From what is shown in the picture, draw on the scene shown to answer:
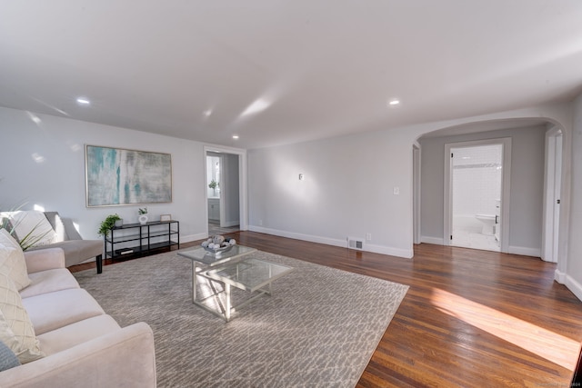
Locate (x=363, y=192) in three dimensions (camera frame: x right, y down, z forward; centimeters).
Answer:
(137, -3, 445)

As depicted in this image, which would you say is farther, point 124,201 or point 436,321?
point 124,201

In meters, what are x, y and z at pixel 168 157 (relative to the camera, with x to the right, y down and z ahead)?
(-2.46, -0.73, 4.72)

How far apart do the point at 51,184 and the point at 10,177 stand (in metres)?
0.40

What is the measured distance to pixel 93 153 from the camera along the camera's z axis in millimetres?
3824

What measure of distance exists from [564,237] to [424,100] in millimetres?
2395

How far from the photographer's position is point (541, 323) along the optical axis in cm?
210

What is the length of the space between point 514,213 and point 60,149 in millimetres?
7532

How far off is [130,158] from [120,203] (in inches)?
31.9

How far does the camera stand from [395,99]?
8.99 ft

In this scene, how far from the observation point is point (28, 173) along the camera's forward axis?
329cm

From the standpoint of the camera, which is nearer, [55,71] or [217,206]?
[55,71]

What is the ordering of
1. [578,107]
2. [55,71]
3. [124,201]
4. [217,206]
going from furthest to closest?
[217,206] > [124,201] > [578,107] > [55,71]

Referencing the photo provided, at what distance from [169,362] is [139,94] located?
2.60m

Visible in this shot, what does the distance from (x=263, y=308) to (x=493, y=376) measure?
180 centimetres

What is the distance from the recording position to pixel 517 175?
414 centimetres

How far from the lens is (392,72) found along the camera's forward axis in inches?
83.0

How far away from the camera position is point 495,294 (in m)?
2.65

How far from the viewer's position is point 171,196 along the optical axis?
4801mm

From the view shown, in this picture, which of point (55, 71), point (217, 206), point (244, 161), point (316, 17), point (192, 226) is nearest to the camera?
point (316, 17)

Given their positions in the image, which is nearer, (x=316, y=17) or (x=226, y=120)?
(x=316, y=17)

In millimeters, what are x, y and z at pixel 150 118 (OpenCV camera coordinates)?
(-2108, -1132, 3527)

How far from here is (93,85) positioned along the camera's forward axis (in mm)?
2383
